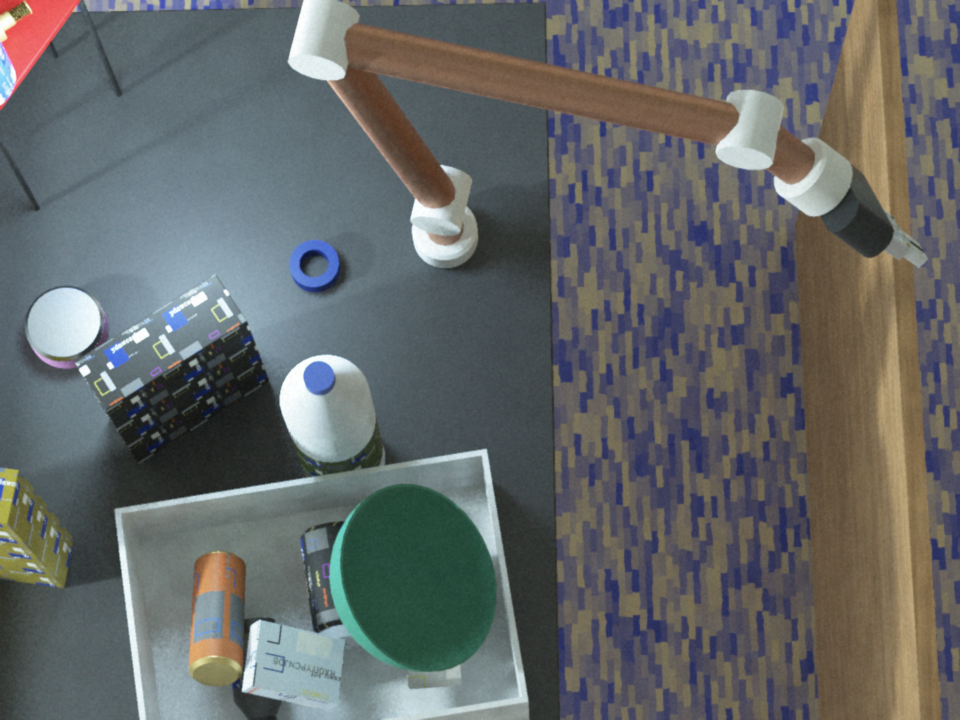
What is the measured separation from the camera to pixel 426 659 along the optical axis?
2.541 metres

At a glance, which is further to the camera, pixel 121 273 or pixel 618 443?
pixel 618 443

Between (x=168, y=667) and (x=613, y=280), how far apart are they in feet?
3.765

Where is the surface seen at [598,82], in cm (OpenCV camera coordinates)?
(10.9, -25.4, 235.9)

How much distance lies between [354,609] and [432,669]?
10.7cm

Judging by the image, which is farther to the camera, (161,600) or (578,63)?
(578,63)

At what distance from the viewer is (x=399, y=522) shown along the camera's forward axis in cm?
258.5

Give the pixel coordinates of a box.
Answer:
(294, 665)

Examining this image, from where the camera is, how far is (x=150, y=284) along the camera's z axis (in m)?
2.792

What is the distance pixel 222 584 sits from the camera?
2.600 meters

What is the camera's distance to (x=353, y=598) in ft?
8.359

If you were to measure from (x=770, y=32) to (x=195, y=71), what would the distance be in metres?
1.126

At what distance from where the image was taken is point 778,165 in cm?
240.5

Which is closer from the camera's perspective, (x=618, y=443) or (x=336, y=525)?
(x=336, y=525)

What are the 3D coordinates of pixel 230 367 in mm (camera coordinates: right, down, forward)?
(-256, 8, 2644)

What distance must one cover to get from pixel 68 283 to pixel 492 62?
26.40 inches

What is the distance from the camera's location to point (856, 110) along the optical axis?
2.910 meters

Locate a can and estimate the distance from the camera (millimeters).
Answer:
(217, 619), 2573 millimeters

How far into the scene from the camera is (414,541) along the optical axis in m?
2.598
